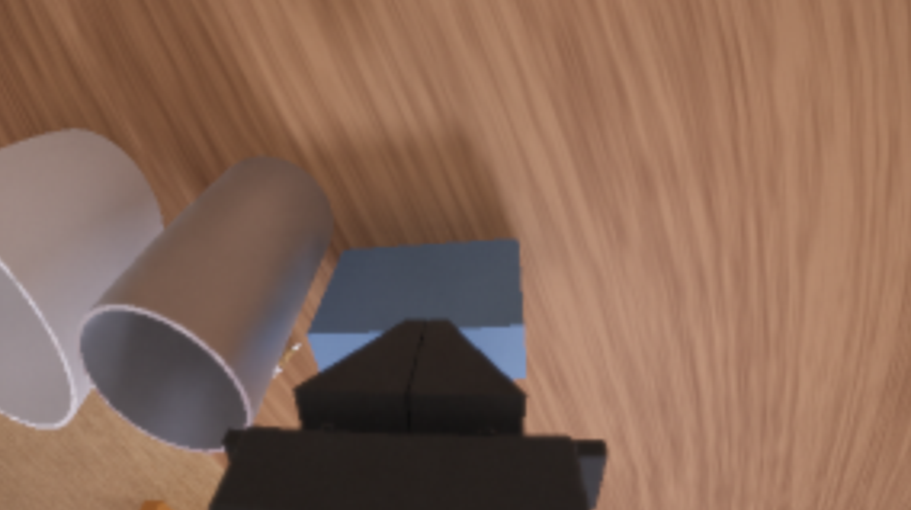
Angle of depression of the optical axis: 58°
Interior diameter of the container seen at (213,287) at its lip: 0.068 meters
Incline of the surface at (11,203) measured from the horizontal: 88°
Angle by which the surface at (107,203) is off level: 82°
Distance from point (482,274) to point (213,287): 0.120 meters
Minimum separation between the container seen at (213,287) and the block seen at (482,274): 0.006 meters
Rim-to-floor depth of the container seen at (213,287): 0.121 meters
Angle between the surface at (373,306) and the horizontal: 90°
